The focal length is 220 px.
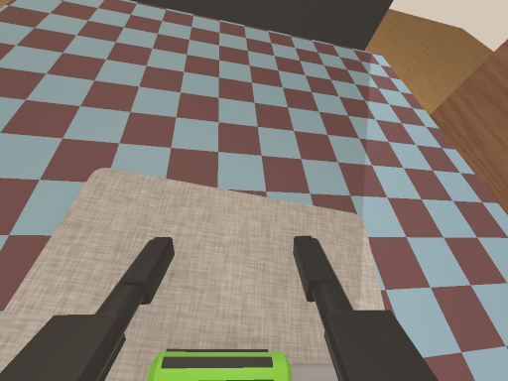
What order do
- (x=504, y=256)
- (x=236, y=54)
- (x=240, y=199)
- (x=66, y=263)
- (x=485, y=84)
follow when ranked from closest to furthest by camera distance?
(x=66, y=263) → (x=240, y=199) → (x=504, y=256) → (x=236, y=54) → (x=485, y=84)

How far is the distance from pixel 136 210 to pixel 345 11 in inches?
19.94

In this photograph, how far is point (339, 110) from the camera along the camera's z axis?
0.278m

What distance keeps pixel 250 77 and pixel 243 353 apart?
27.5 centimetres

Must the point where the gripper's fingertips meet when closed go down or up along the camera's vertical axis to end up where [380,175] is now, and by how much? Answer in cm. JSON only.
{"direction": "up", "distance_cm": 4.9}

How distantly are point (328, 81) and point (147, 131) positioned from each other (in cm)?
25.2

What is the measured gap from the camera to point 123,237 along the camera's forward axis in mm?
139

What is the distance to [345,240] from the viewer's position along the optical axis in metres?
0.171

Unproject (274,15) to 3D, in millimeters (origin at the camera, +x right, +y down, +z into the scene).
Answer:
(38, -325, 415)

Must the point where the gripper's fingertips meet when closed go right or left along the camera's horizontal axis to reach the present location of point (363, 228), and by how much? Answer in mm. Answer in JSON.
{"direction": "right", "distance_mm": 101}

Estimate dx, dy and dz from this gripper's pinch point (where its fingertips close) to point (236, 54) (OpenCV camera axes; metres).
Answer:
(-0.011, -0.218, 0.167)

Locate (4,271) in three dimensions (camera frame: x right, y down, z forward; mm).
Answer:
(-132, 43, 119)

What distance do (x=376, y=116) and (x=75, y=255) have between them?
1.091 ft

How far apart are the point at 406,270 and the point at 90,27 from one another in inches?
16.16

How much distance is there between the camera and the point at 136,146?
0.182 metres

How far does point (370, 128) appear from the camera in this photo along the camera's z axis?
0.270 m

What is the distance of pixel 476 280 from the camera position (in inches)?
7.06

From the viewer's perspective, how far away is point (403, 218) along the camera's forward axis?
19.9cm

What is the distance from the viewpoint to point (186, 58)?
271 millimetres

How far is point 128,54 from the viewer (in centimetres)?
24.9

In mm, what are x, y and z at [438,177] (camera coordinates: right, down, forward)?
(202, -15, 245)

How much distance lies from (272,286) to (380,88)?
1.113ft

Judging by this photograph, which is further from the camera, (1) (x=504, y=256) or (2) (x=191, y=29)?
(2) (x=191, y=29)

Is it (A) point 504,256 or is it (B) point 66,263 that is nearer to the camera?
(B) point 66,263

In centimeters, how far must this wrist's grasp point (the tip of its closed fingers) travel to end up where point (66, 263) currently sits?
9.3

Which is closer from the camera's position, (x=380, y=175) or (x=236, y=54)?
(x=380, y=175)

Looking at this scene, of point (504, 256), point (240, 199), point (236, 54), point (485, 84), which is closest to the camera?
point (240, 199)
